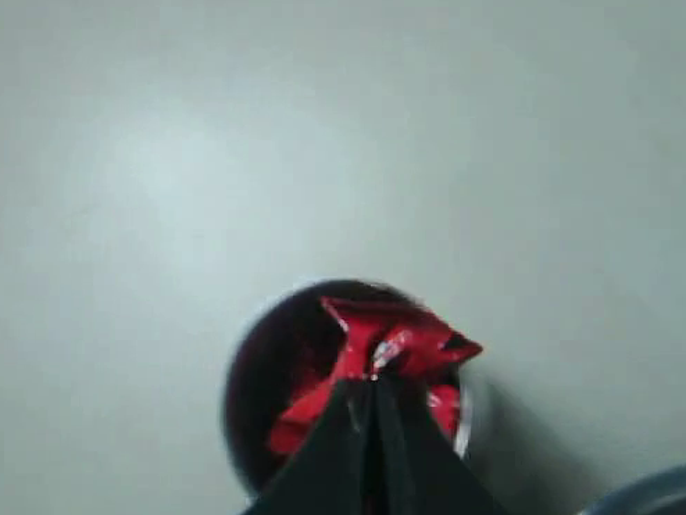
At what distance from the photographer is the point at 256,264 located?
288 mm

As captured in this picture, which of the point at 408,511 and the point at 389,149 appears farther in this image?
the point at 389,149

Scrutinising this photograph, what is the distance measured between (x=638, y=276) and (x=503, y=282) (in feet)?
0.16

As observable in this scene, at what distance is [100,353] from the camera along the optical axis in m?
0.29

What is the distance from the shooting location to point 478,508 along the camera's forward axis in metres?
0.08

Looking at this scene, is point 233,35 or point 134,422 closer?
point 134,422

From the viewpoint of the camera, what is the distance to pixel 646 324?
0.24 meters

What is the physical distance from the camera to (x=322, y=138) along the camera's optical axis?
0.987 ft

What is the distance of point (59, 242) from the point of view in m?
0.32

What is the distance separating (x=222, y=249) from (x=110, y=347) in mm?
61

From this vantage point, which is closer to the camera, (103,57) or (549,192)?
(549,192)

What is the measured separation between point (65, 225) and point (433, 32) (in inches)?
7.38

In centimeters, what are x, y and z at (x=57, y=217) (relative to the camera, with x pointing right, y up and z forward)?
(-13.0, 1.8, 32.2)

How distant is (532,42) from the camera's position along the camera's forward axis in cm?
28.9

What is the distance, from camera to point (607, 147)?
26.6 cm

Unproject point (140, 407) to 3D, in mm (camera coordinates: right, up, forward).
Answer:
(-80, -60, 280)

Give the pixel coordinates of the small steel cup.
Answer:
[250,358]

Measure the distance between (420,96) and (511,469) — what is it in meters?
0.16
